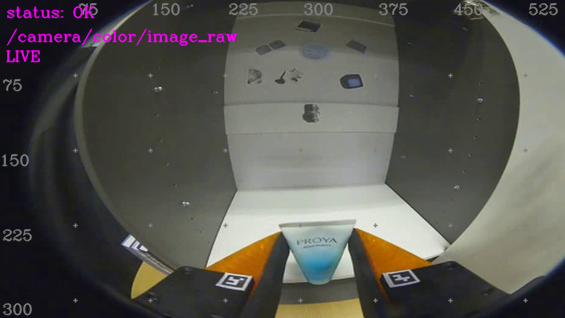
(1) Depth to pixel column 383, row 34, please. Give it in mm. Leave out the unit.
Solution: 333
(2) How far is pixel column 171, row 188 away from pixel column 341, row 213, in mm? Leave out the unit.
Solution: 297
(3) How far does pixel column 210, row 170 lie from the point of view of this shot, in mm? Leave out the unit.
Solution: 333
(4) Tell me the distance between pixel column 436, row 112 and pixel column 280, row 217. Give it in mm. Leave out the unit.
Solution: 351
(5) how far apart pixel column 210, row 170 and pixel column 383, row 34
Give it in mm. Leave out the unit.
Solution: 494
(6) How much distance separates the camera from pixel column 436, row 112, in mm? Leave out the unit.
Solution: 250
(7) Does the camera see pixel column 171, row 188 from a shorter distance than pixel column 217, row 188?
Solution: Yep.
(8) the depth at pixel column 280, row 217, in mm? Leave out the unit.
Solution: 358
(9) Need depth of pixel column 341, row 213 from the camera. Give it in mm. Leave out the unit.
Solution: 357
